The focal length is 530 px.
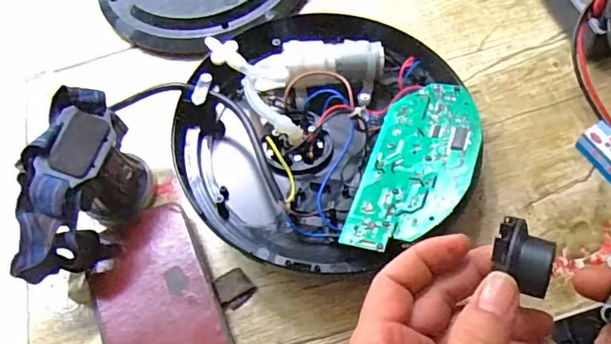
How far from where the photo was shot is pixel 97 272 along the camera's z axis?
40.4 centimetres

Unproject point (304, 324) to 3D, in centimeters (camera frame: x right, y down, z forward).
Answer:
(0.0, 10.7, 36.6)

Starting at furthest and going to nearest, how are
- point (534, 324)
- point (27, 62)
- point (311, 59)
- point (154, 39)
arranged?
point (27, 62), point (154, 39), point (311, 59), point (534, 324)

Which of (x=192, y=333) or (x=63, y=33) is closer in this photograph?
(x=192, y=333)

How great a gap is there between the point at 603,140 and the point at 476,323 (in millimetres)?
237

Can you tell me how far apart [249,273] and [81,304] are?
12.1cm

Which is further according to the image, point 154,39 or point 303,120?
point 154,39

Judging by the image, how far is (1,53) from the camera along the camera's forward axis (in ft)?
4.160

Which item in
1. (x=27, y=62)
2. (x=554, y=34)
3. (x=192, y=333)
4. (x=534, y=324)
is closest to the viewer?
(x=534, y=324)

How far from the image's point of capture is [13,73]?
1.233m

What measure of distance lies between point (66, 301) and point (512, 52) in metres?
0.408

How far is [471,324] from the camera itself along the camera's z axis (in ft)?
0.701

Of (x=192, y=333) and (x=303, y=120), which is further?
(x=303, y=120)

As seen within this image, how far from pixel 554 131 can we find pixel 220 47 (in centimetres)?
27.2

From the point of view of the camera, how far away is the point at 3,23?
1.325m

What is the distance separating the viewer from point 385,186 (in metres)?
0.361

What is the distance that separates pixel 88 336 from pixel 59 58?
1049 millimetres

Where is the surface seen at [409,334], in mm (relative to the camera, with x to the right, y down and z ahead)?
(51, 79, 252)

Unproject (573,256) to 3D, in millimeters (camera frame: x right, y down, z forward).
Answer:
(192, 61, 360)

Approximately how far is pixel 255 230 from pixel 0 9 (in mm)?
1272

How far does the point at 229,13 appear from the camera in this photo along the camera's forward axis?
1.634ft

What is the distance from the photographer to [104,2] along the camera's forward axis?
20.87 inches

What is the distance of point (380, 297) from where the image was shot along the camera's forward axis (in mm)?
256
